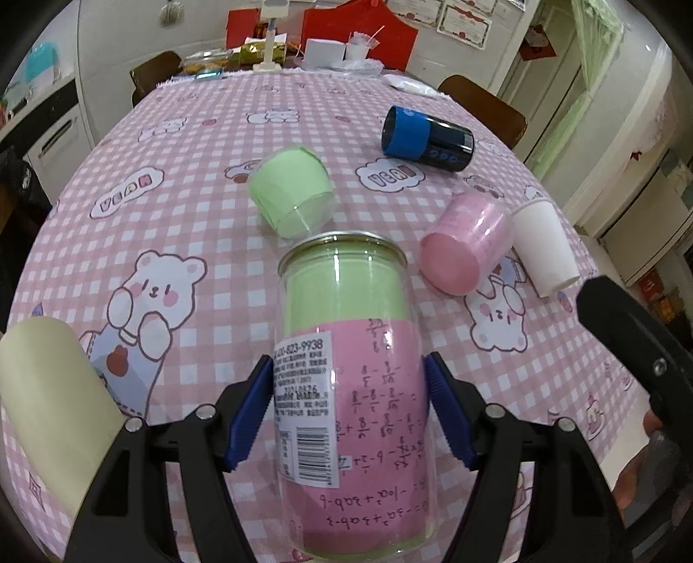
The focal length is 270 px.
[INFO] the white paper cup at (544,247) distance to camera: 20.6 centimeters
[INFO] spatial distance the blue-black can at (427,132) to the pink checked tablecloth at (195,182): 25.7 centimeters
[INFO] depth to the pink checked tablecloth at (195,182): 21.7 centimeters
